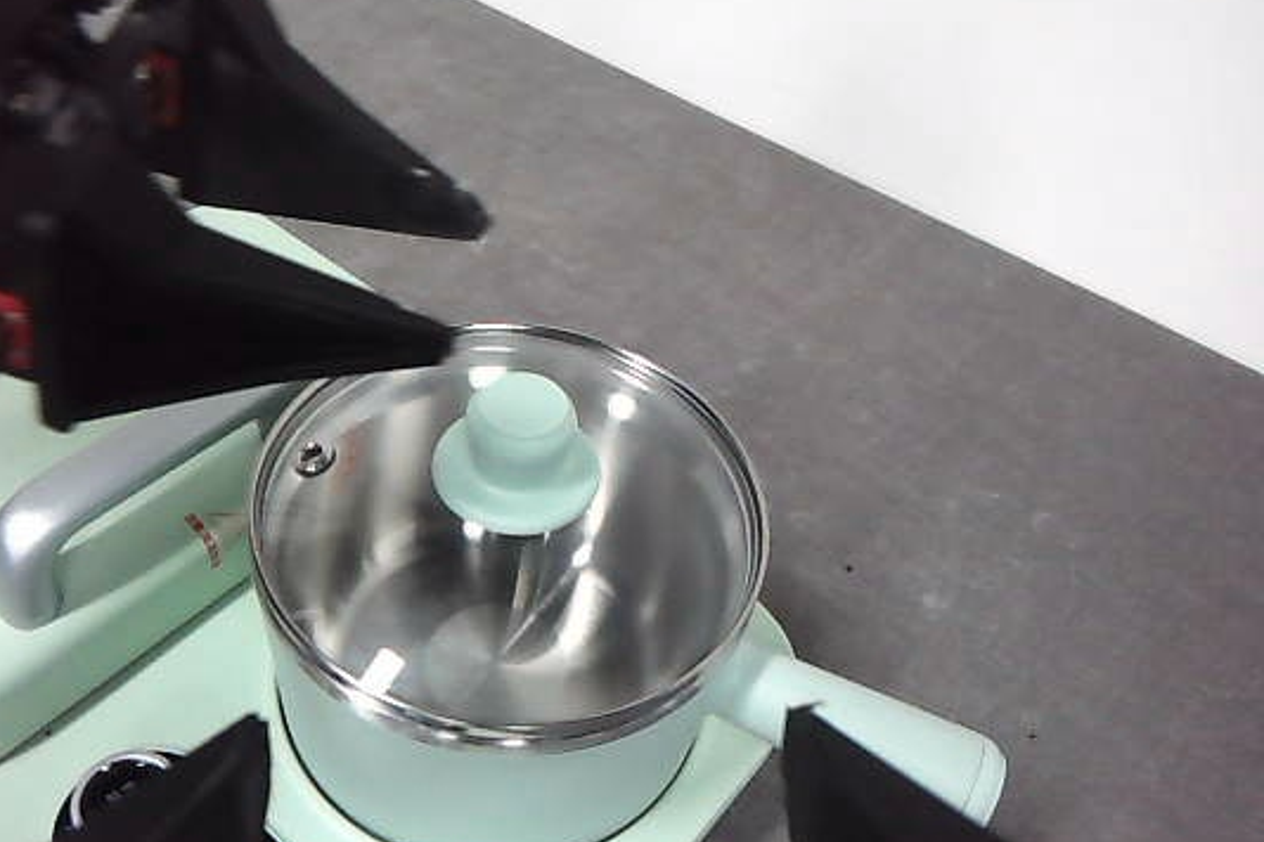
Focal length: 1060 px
<question>the depth at the lid at <566, 575> (inches)? Format: JSON</question>
<answer>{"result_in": 14.6}</answer>
<question>Not the length, the width: how wide is the lid at <566, 575> (inches)? Format: JSON</question>
<answer>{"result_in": 6.0}</answer>
